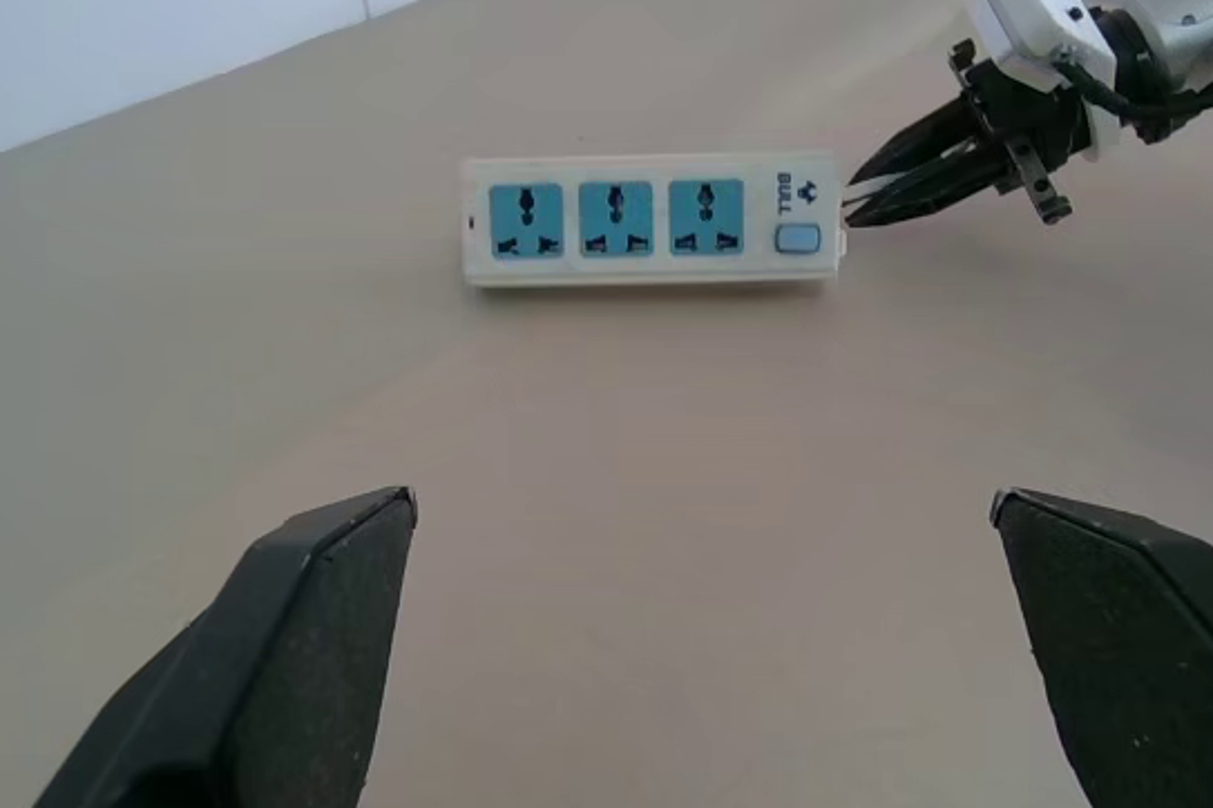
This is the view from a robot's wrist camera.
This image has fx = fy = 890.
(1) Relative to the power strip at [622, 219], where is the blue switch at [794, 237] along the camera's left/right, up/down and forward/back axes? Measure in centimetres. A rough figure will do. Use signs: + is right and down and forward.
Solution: [8, 1, 0]
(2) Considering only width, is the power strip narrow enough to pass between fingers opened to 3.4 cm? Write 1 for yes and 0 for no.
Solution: 0
